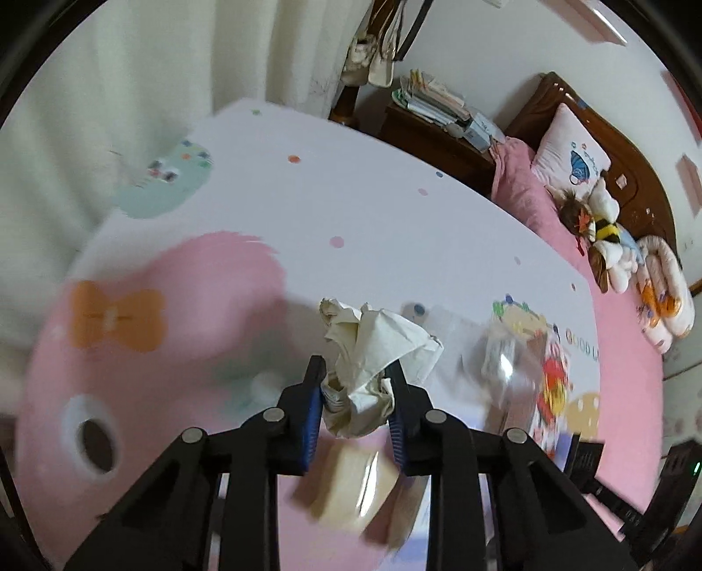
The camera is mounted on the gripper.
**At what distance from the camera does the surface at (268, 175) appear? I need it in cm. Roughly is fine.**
about 24 cm

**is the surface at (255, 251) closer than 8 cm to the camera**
no

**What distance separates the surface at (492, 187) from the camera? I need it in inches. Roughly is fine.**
about 31 in

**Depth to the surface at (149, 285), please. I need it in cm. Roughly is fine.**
about 16 cm

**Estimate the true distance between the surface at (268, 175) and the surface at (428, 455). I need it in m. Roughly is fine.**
about 0.26 m

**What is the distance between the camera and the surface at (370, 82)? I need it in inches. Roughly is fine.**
about 26 in

